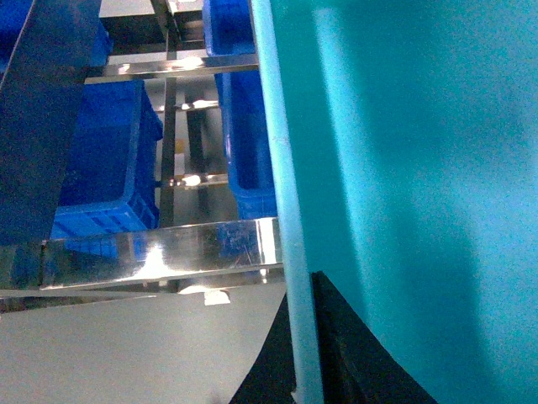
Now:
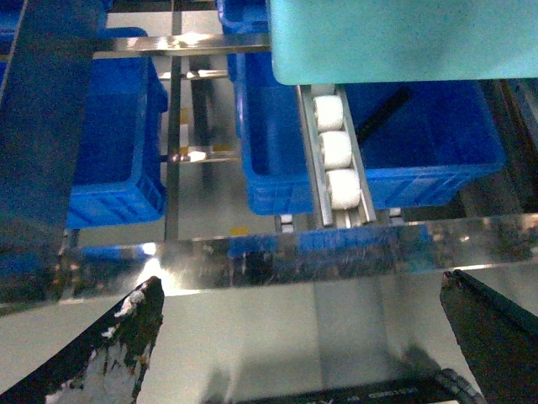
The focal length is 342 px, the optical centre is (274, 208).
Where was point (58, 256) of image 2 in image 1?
[41, 247]
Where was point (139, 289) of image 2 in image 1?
on the gripper
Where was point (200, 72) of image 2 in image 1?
[195, 104]
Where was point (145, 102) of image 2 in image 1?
[138, 128]
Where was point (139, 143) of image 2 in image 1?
[131, 165]
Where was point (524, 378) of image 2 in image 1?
on the gripper
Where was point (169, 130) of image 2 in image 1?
[163, 158]
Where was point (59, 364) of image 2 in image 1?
on the gripper
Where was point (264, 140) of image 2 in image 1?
[253, 162]
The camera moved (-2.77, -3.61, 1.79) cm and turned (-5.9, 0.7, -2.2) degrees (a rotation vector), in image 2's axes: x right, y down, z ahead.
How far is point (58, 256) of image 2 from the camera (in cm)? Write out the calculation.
In image 1: (41, 247)
Lens distortion: small
With the camera's turn undone = (41, 247) rotated by (5.9, -0.7, 2.2) degrees = (35, 203)
Parallax in y = 203 - 256 = -53 px
Pixels from centre = 203 - 208 = -5 px
Depth = (focal length × move down - pixels from centre × move ahead) / parallax = (342 × (-3.61) - (-5) × 1.79) / (-53) = (-1234.62 - (-8.95)) / (-53) = -1225.67 / (-53) = 23.1 cm
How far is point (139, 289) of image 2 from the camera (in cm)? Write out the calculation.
In image 1: it moves with the camera, so can't triangulate
Estimated depth ≈ 8.6 cm
